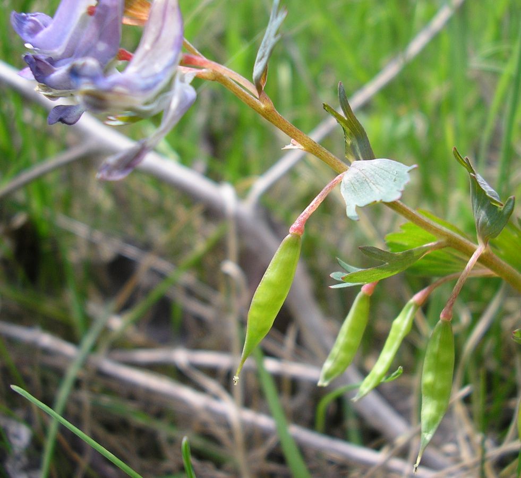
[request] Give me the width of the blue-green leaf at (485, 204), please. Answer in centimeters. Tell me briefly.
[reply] 0.6 centimeters
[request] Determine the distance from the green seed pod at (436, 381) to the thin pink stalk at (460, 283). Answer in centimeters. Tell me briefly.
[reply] About 1.4 centimeters apart.
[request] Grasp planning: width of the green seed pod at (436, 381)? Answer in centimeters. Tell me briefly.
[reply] Just about 0.4 centimeters.
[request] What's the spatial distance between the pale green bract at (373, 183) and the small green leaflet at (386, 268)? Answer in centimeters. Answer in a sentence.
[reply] The distance is about 1.3 centimeters.
